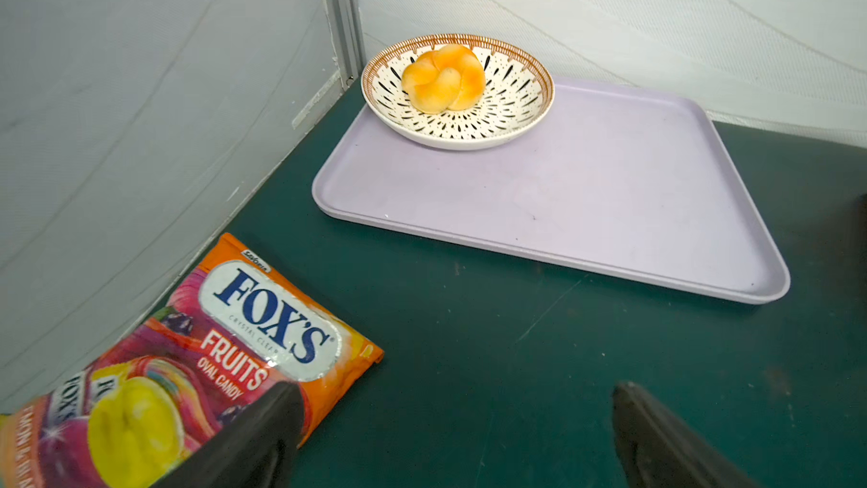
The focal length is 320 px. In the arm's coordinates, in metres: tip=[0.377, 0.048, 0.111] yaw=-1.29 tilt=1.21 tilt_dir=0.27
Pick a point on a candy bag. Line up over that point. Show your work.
Candy bag: pixel (237, 333)
Going straight down, the gripper lands at: (448, 459)
Offset right in the picture ≈ -0.123 m
Offset up in the picture ≈ 0.053 m
Picture right, in the arm's axes = (cos(yaw), sin(yaw)) = (cos(-1.29), sin(-1.29)) = (0.277, -0.961)
Picture up, in the arm's axes = (-sin(yaw), cos(yaw)) = (0.961, 0.277)
Move = offset right * picture right + offset up * picture up = -0.123 * (0.277, -0.961) + 0.053 * (0.961, 0.277) = (0.017, 0.133) m
New position = tip + move = (0.377, 0.048) + (0.017, 0.133) = (0.394, 0.181) m
Length of the move = sqrt(0.017^2 + 0.133^2) = 0.134 m
Lined up before the move (within 0.02 m)? 0.134 >= 0.02, so no
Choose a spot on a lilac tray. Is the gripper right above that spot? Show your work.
Lilac tray: pixel (615, 193)
Going straight down, the gripper lands at: (448, 459)
Offset right in the picture ≈ 0.151 m
Offset up in the picture ≈ 0.188 m
Picture right, in the arm's axes = (cos(yaw), sin(yaw)) = (cos(-1.29), sin(-1.29)) = (0.277, -0.961)
Picture up, in the arm's axes = (-sin(yaw), cos(yaw)) = (0.961, 0.277)
Move = offset right * picture right + offset up * picture up = 0.151 * (0.277, -0.961) + 0.188 * (0.961, 0.277) = (0.222, -0.093) m
New position = tip + move = (0.377, 0.048) + (0.222, -0.093) = (0.599, -0.045) m
Length of the move = sqrt(0.222^2 + (-0.093)^2) = 0.241 m
Lined up (within 0.02 m)? 0.241 >= 0.02, so no
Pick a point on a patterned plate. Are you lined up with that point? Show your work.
Patterned plate: pixel (515, 101)
Going straight down, the gripper lands at: (448, 459)
Offset right in the picture ≈ 0.072 m
Offset up in the picture ≈ 0.312 m
Picture right, in the arm's axes = (cos(yaw), sin(yaw)) = (cos(-1.29), sin(-1.29)) = (0.277, -0.961)
Picture up, in the arm's axes = (-sin(yaw), cos(yaw)) = (0.961, 0.277)
Move = offset right * picture right + offset up * picture up = 0.072 * (0.277, -0.961) + 0.312 * (0.961, 0.277) = (0.320, 0.017) m
New position = tip + move = (0.377, 0.048) + (0.320, 0.017) = (0.697, 0.065) m
Length of the move = sqrt(0.320^2 + 0.017^2) = 0.320 m
Lined up (within 0.02 m)? 0.320 >= 0.02, so no
